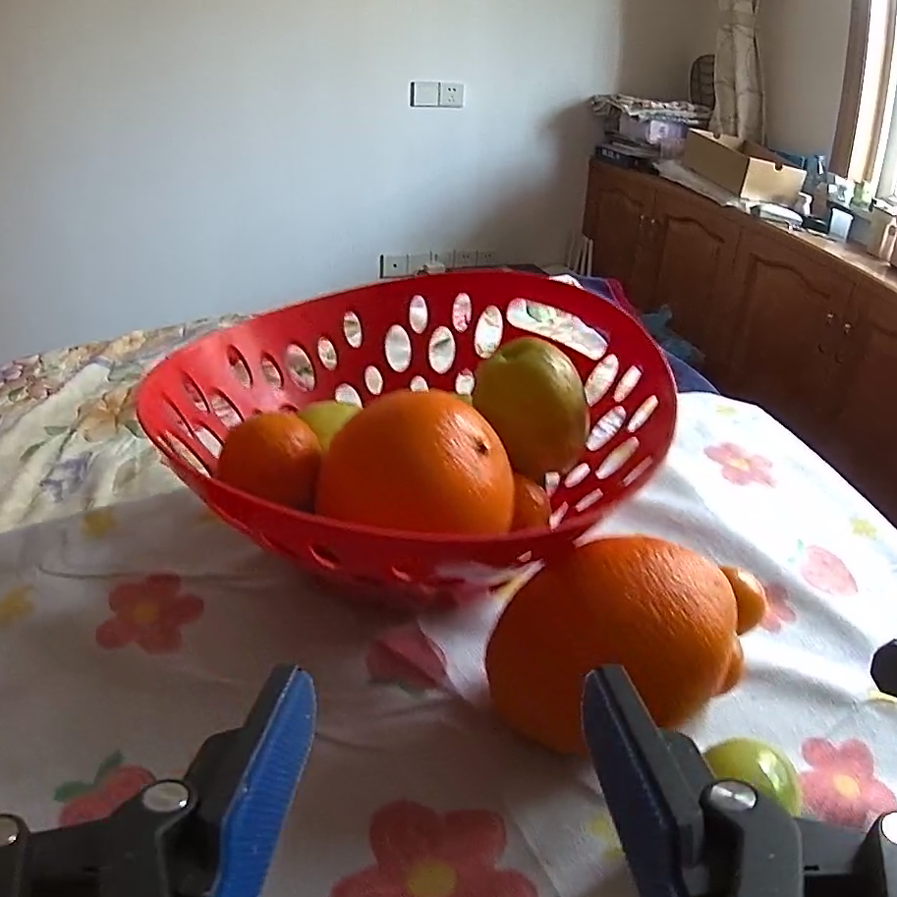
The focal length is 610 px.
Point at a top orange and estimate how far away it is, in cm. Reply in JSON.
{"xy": [419, 464], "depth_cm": 21.3}
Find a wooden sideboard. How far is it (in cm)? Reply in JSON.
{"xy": [807, 326], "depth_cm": 125.1}
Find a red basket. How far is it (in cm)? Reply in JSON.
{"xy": [359, 344], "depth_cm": 35.6}
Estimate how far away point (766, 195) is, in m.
1.32
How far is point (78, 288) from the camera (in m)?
1.55
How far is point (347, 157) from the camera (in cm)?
162.1
